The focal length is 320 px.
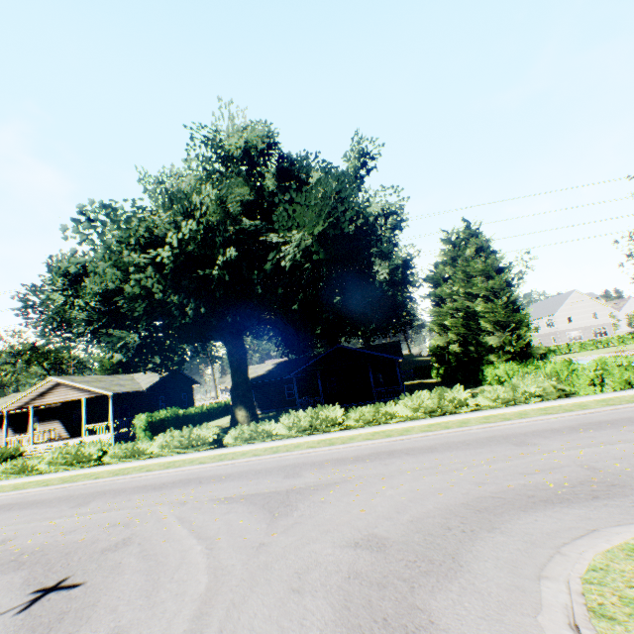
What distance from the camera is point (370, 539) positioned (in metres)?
6.30

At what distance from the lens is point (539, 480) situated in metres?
7.76

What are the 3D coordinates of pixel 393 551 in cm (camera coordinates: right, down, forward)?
(140, 428, 579)

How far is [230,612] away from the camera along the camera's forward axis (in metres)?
4.87

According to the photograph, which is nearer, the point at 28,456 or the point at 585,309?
the point at 28,456

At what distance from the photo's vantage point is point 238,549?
674cm

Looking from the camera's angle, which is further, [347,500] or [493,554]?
[347,500]

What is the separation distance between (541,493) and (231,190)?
69.1 feet

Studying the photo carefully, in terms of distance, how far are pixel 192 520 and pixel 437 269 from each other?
4193cm

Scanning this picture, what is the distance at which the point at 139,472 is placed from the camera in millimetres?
15289

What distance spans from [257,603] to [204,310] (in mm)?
13896

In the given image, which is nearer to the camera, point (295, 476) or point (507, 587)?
point (507, 587)

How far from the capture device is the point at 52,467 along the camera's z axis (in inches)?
743

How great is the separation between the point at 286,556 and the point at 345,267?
1696 centimetres

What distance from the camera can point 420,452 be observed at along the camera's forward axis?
11.7 m

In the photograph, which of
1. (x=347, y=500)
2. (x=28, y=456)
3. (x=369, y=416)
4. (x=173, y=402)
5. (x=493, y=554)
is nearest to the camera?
(x=493, y=554)

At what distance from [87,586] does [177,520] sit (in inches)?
106

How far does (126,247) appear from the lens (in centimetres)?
1775

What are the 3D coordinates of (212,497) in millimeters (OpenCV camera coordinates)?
(-3382, 5850, 10258)

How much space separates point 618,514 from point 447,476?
368 centimetres

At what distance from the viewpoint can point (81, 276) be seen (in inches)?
805

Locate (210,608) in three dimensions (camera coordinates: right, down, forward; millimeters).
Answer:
(-1690, 4630, 5031)

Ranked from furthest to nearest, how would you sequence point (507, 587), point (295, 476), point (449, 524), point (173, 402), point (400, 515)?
1. point (173, 402)
2. point (295, 476)
3. point (400, 515)
4. point (449, 524)
5. point (507, 587)
